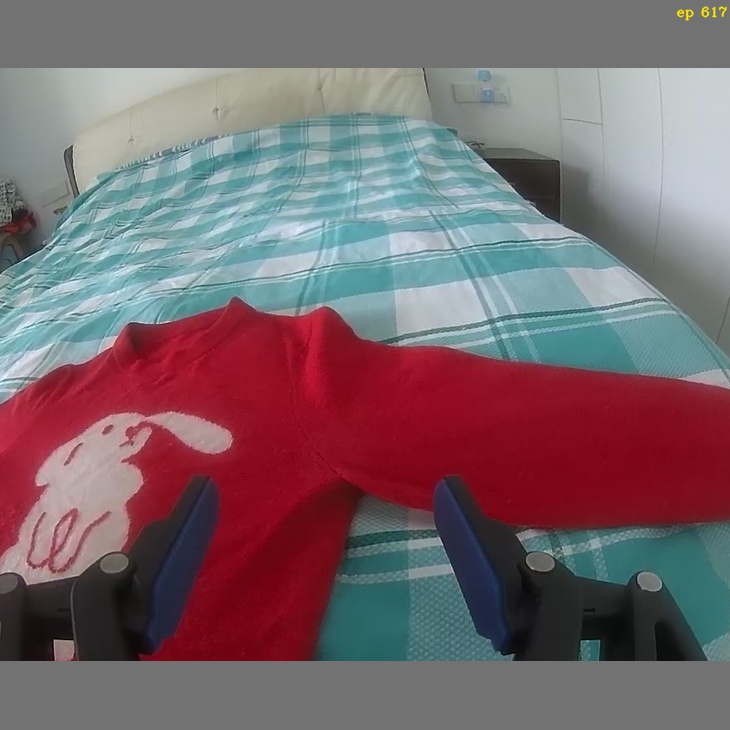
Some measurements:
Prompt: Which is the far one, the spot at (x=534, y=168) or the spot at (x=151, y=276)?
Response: the spot at (x=534, y=168)

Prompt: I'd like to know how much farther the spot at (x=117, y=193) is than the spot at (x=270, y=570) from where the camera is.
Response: 109.2 cm

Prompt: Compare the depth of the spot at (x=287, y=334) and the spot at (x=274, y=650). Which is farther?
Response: the spot at (x=287, y=334)

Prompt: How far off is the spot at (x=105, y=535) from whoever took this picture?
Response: 19.4 cm

